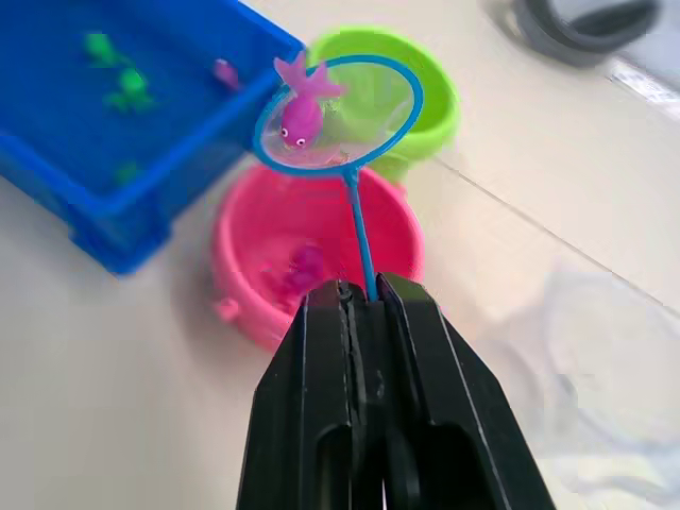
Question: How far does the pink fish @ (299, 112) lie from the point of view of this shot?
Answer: 18.2 centimetres

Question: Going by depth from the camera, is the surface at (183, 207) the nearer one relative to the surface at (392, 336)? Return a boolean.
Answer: False

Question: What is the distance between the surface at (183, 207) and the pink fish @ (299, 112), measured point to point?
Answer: 13.6 centimetres

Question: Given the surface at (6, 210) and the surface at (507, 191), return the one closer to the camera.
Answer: The surface at (6, 210)

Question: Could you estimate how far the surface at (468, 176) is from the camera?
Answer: 39.2 centimetres

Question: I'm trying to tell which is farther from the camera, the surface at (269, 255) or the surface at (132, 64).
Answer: The surface at (132, 64)

